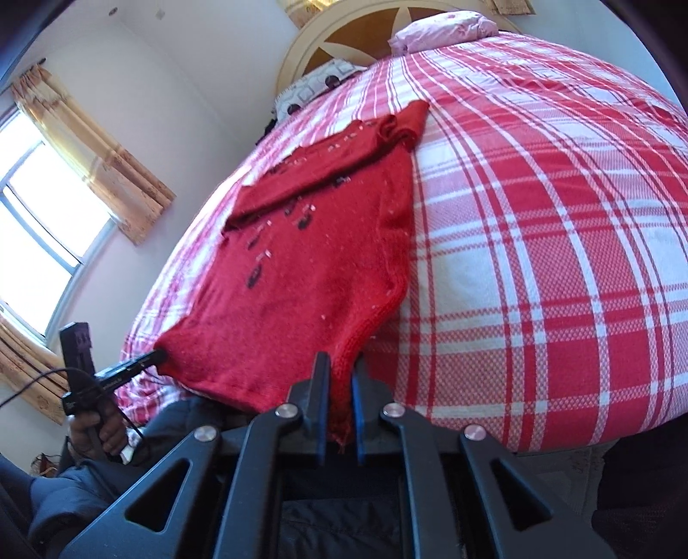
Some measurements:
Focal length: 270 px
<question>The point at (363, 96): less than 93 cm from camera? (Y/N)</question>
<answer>Y.</answer>
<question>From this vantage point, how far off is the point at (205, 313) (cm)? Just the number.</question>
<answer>33.2</answer>
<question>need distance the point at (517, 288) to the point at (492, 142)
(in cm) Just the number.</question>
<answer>16.6</answer>
